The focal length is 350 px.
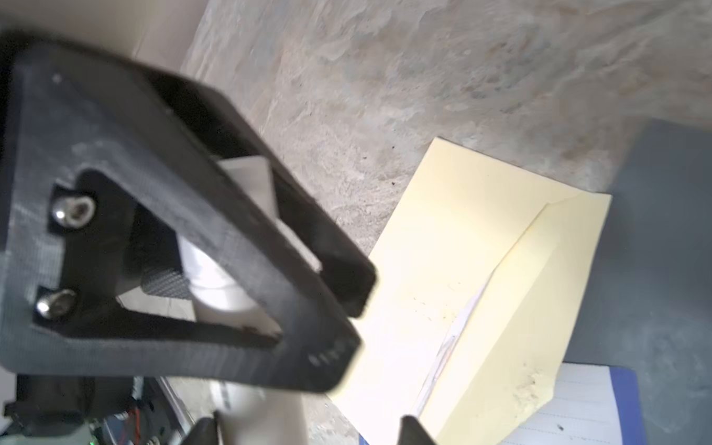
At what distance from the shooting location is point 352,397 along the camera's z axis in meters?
0.286

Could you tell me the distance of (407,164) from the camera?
31.4 cm

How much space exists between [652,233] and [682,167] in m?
0.038

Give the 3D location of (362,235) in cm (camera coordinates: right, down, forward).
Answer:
(0.3, 1.3, 31.9)

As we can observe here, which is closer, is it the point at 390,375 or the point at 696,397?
the point at 696,397

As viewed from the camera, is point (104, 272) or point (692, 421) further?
point (692, 421)

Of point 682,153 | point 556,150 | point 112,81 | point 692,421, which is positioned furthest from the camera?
point 556,150

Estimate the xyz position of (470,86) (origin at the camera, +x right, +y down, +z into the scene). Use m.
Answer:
(0.087, -0.100, 0.305)

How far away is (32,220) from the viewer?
0.191ft

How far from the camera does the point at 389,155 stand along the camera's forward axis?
0.325 metres

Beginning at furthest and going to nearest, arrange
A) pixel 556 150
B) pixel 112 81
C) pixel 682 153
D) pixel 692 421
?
pixel 556 150, pixel 682 153, pixel 692 421, pixel 112 81

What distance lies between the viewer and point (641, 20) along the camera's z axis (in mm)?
263

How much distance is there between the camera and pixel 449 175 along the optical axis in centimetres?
29.3

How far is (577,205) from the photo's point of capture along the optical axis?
0.251 metres

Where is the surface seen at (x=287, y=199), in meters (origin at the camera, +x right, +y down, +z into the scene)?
(-0.019, -0.005, 0.092)

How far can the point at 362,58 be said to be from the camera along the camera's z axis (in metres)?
0.365

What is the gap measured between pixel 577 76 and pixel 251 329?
282 millimetres

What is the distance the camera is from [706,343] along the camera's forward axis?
0.210 metres

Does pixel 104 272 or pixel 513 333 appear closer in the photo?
pixel 104 272

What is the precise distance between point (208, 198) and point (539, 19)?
311 millimetres

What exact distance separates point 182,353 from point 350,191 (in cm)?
27.2

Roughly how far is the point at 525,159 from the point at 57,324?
11.05 inches

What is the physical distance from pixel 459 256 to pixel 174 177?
242 millimetres
